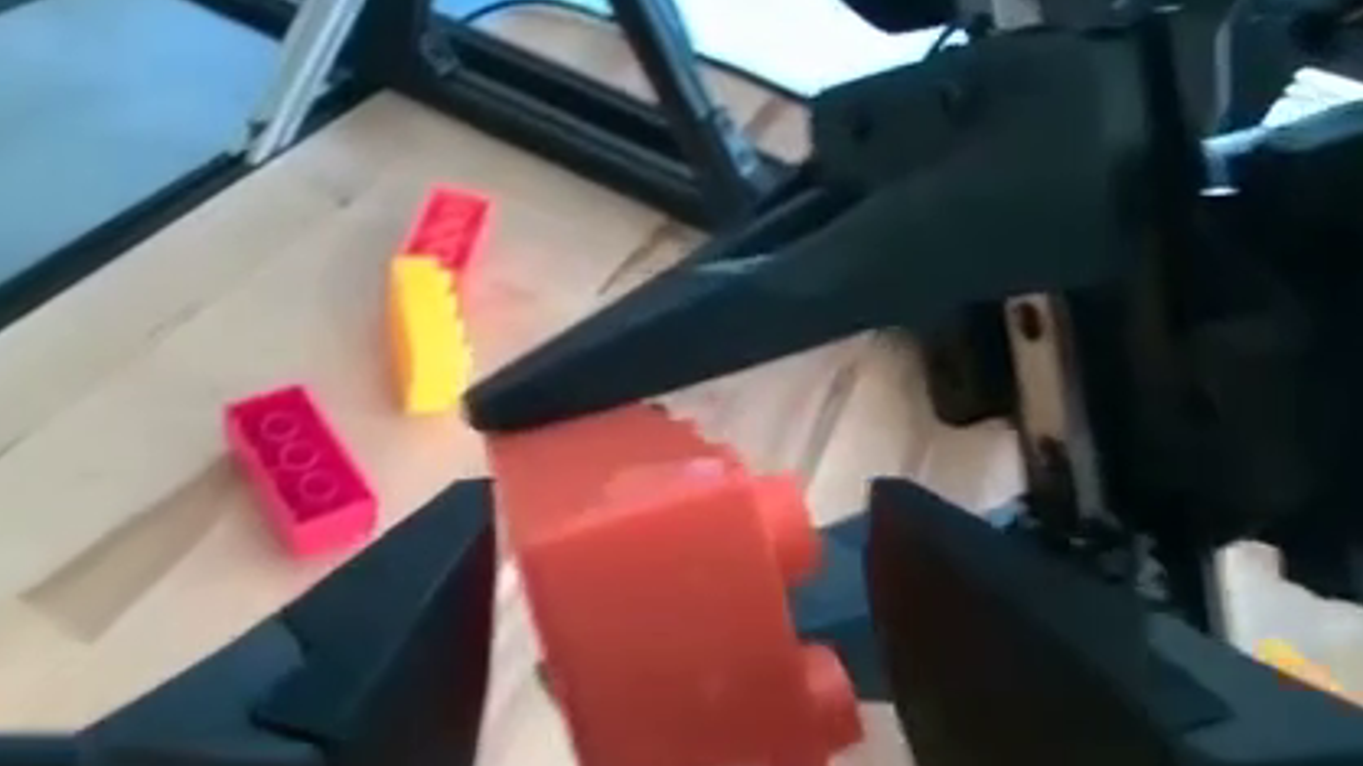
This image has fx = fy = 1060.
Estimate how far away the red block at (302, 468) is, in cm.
37.9
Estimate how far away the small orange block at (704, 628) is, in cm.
9.8
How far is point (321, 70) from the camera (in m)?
0.565
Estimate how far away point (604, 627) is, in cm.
9.7
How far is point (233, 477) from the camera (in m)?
0.401
